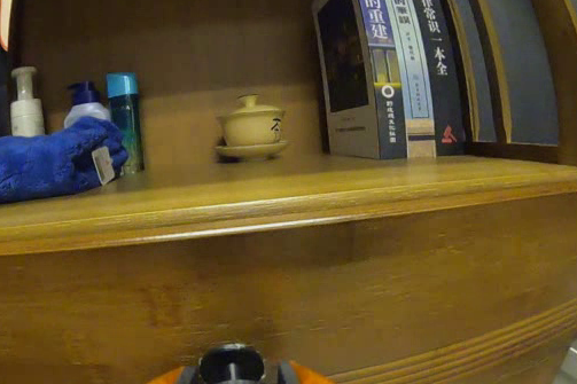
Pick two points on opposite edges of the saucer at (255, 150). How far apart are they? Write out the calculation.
Real size ≈ 7.7 cm
Edges: (218, 153), (282, 149)
Size in pixels = √((282 - 218)² + (153 - 149)²) = 64 px
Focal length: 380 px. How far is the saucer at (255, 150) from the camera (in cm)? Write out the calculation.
Distance = focal length · real size / size in pixels = 380 · 7.7 / 64 = 45.7 cm
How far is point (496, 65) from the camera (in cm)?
25.2
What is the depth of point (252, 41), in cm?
48.0
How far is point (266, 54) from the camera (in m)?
0.487
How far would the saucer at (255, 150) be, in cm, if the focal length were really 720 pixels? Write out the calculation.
Distance = focal length · real size / size in pixels = 720 · 7.7 / 64 = 86.6 cm
